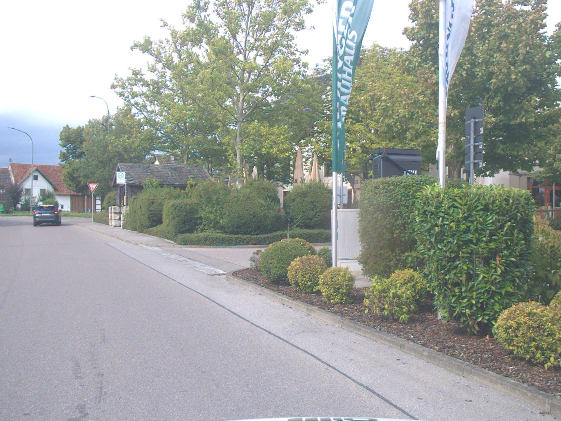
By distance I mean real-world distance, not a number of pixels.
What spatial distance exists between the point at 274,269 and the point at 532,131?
7.84 m

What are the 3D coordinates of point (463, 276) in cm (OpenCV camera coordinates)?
(186, 64, 568)

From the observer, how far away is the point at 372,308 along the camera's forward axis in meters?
7.95

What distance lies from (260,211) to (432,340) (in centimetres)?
1526

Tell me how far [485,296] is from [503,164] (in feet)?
32.1

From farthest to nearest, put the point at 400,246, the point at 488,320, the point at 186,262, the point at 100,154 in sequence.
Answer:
1. the point at 100,154
2. the point at 186,262
3. the point at 400,246
4. the point at 488,320

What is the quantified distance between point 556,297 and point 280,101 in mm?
25313

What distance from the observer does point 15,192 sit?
7906cm

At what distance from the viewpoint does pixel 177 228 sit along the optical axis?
21.6m

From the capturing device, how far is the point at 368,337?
6617 millimetres

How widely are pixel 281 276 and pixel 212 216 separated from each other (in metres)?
11.0

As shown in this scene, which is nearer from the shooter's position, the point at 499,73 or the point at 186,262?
the point at 499,73

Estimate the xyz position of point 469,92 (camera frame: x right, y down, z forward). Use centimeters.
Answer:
(450, -269, 1332)

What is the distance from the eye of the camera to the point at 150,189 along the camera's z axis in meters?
29.2

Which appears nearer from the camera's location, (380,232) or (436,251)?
(436,251)

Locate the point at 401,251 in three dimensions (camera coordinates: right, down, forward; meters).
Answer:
(1.86, 0.59, 8.64)

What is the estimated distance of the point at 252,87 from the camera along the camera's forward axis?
2908cm

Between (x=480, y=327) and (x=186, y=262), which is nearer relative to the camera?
(x=480, y=327)

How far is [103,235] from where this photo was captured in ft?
100

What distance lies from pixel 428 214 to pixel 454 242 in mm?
437

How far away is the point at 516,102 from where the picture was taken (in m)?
13.5

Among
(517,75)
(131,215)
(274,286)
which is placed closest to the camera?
(274,286)

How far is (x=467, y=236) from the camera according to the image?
5647 mm
